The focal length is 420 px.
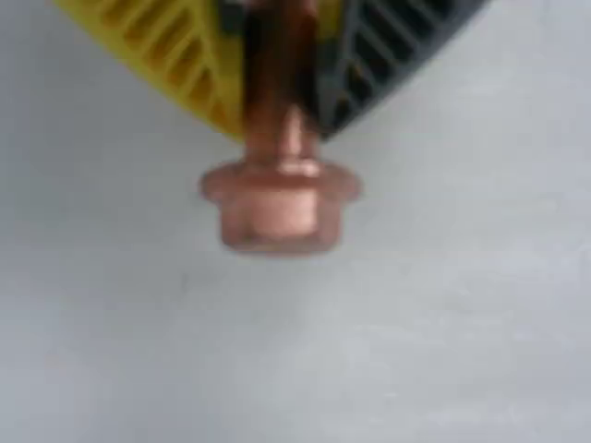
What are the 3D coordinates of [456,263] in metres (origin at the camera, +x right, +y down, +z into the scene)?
(0.060, 0.016, 0.156)

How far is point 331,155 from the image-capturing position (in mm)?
178

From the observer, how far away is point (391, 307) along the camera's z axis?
156 mm

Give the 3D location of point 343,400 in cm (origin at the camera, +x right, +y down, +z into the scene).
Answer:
(1.7, 6.4, 15.0)

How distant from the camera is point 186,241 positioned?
0.177 m

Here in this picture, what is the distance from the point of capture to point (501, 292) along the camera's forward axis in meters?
0.150

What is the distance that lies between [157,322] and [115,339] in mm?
18

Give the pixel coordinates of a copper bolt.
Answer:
(279,197)

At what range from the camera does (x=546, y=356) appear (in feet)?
0.466

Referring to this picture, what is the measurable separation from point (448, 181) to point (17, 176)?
19.2cm

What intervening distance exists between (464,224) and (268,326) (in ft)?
0.277

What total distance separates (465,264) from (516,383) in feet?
0.140

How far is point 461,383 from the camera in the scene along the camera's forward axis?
0.475 feet

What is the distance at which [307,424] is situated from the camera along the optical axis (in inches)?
5.90

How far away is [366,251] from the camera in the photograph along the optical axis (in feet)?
0.535
